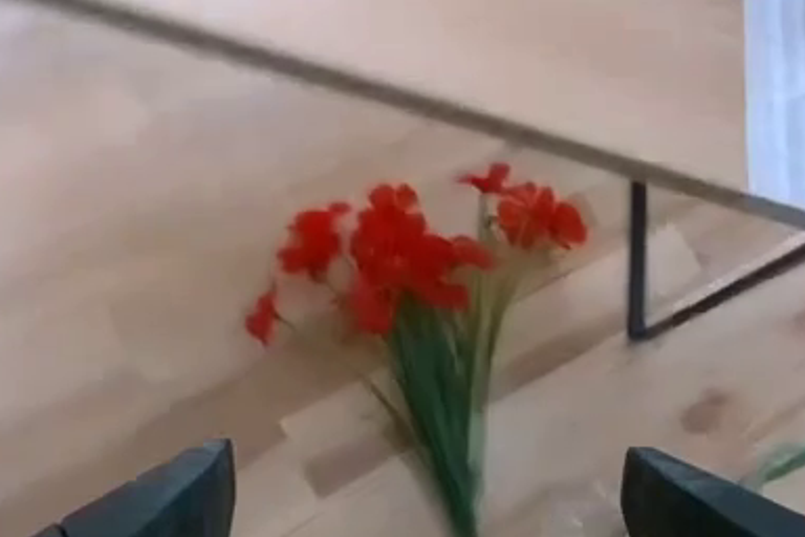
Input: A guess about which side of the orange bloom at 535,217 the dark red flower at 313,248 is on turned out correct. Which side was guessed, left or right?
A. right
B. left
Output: B.
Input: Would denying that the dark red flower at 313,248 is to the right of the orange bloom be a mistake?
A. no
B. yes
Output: A.
